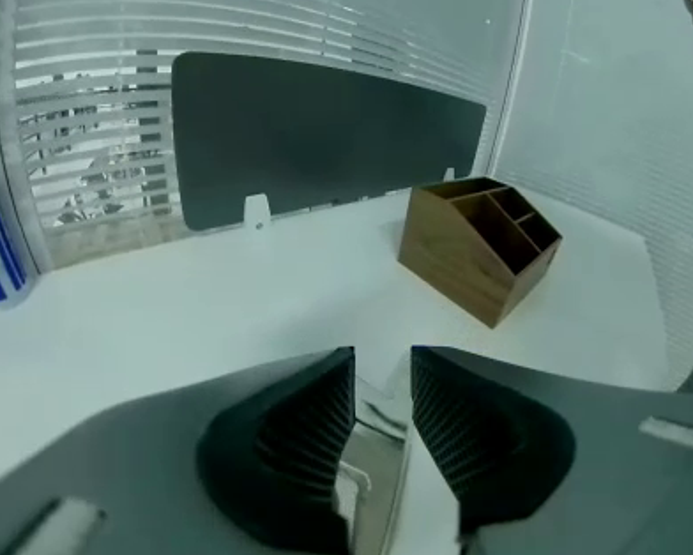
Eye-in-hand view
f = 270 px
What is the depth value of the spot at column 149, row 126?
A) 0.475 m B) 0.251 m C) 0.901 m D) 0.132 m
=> B
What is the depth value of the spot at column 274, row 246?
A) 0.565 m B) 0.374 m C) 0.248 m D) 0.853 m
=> B
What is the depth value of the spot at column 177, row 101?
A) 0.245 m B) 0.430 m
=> A
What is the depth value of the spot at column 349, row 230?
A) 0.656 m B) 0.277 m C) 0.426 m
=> C
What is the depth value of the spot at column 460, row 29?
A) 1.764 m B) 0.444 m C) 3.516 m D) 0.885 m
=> B
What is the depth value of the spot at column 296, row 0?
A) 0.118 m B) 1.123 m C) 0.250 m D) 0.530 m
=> C
